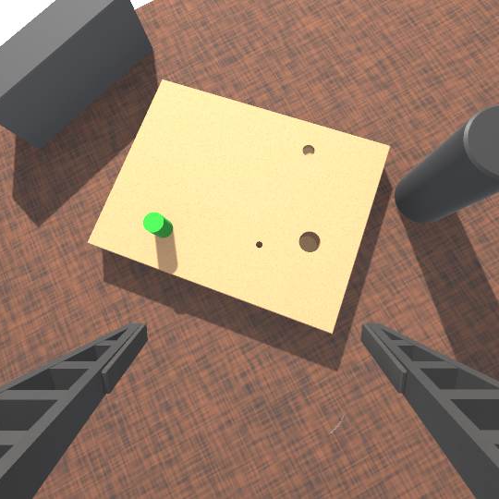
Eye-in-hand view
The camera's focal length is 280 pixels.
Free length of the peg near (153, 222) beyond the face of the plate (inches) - 0.7 in
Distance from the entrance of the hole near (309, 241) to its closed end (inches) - 0.6 in
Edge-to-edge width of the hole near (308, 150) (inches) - 0.4 in
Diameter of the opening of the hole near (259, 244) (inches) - 0.2 in
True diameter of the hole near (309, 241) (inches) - 0.6 in
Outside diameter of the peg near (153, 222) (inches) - 0.5 in
